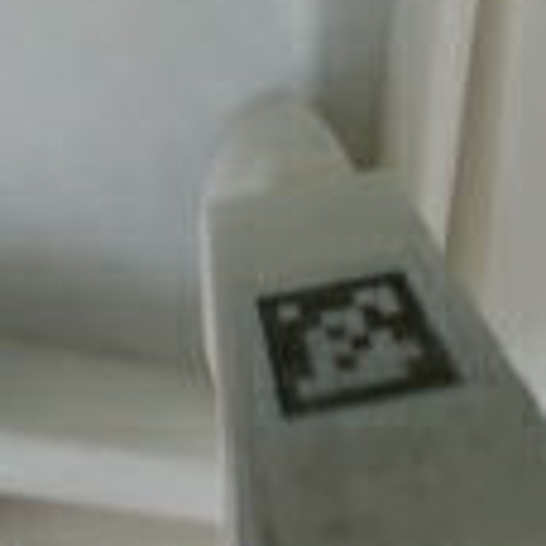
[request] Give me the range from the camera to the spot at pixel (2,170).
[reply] 0.15 meters.
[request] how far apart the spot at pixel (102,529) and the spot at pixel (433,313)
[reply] 0.07 meters.
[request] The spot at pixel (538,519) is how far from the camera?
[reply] 0.07 meters.
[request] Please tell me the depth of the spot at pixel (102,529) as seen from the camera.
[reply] 0.14 meters.
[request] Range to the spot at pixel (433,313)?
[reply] 0.09 meters.
